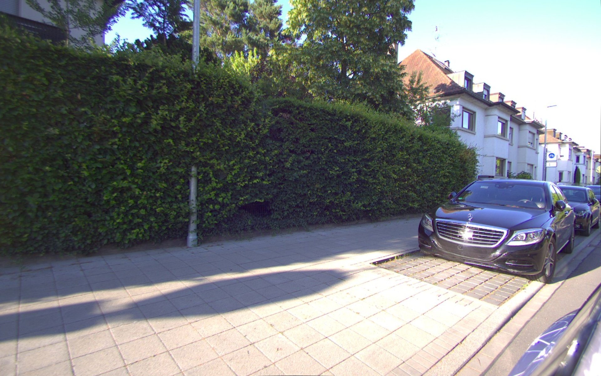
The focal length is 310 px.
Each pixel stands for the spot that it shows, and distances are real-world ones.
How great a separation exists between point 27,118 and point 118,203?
153 cm

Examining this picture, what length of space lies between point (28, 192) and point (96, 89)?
1589mm

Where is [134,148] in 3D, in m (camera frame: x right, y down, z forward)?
(-2.51, -0.53, 4.82)

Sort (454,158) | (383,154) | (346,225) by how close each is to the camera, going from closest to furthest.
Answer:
(346,225) → (383,154) → (454,158)

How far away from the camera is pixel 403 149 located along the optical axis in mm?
9516

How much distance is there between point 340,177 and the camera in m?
7.88

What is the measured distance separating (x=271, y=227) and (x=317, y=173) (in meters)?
1.66

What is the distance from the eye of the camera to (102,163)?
4.52m

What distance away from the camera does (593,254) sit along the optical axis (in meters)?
6.52

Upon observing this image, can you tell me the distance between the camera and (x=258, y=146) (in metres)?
6.30

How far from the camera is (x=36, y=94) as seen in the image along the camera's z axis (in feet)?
12.9

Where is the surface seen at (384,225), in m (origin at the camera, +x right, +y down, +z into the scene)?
(2.38, 1.07, 8.43)

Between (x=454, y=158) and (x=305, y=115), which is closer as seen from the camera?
(x=305, y=115)

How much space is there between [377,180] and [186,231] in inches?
213

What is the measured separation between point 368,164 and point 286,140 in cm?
272

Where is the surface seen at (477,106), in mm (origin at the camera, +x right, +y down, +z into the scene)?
(12886, -5360, 22158)

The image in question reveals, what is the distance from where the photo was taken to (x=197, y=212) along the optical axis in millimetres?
5578

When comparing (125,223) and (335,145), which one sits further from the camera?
(335,145)

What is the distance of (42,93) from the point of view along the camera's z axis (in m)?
3.98

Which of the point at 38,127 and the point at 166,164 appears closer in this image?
the point at 38,127

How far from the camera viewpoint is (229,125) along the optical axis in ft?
19.1

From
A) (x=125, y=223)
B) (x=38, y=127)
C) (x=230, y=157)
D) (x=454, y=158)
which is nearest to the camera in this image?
(x=38, y=127)

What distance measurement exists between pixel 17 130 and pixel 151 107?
1.58m
